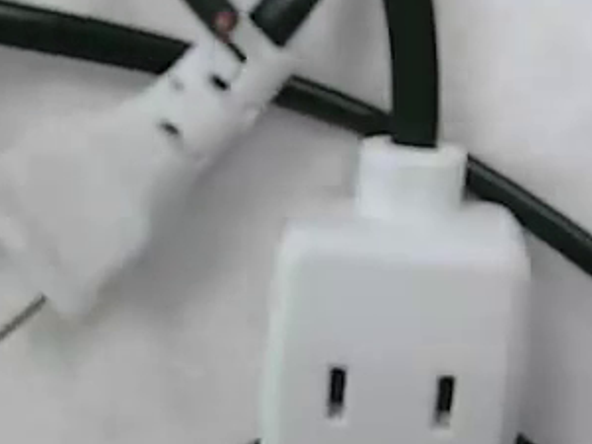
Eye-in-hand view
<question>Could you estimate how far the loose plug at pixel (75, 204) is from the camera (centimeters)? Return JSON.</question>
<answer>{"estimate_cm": 10.5}</answer>
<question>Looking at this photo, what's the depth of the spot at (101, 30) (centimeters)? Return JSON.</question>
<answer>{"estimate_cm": 10.0}</answer>
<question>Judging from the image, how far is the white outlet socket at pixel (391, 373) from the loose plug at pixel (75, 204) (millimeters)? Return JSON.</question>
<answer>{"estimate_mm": 41}</answer>
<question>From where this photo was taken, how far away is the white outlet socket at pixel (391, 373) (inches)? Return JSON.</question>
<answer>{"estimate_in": 3.9}</answer>
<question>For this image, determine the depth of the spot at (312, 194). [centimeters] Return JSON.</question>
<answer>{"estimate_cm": 10.9}</answer>
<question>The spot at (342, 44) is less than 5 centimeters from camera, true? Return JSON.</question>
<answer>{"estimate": false}</answer>
